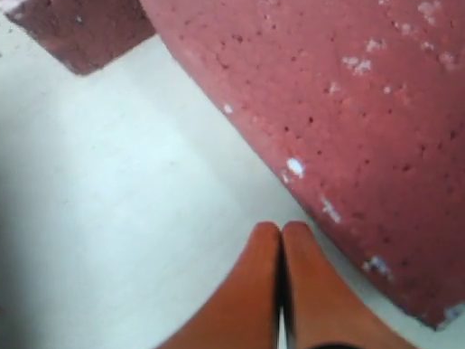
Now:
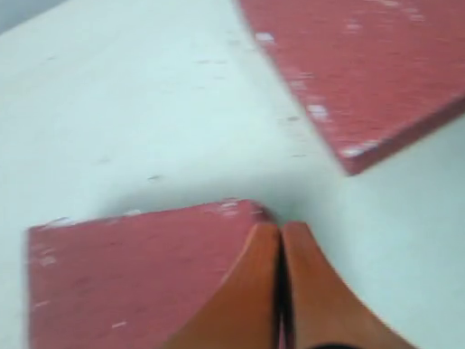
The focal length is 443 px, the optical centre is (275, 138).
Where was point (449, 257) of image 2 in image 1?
[230, 181]
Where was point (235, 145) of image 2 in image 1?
out of view
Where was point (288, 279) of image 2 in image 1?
on the gripper
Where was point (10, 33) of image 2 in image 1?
out of view
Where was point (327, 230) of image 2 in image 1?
[40, 173]
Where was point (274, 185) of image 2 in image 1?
out of view
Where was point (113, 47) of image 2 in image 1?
out of view
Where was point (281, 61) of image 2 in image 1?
out of view
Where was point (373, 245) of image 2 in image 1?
[115, 184]
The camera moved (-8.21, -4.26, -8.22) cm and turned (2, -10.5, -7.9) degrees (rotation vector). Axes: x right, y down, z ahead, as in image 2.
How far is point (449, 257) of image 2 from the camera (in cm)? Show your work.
In image 1: (230, 181)
Lens distortion: small
With the camera's turn undone = (230, 181) rotated by (-2, 10.5, 7.9) degrees = (305, 196)
Parallax in x = 305 - 449 = -144 px
Pixels from centre = 305 - 275 = 30 px
Depth = (focal length × move right - pixels from centre × move ahead) / parallax = (443 × (-8.21) - 30 × (-8.22)) / (-144) = (-3637.03 - (-246.6)) / (-144) = -3390.43 / (-144) = 23.5 cm
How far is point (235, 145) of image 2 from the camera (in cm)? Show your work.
In image 1: out of view, so can't triangulate
Depth ≈ 27.0 cm
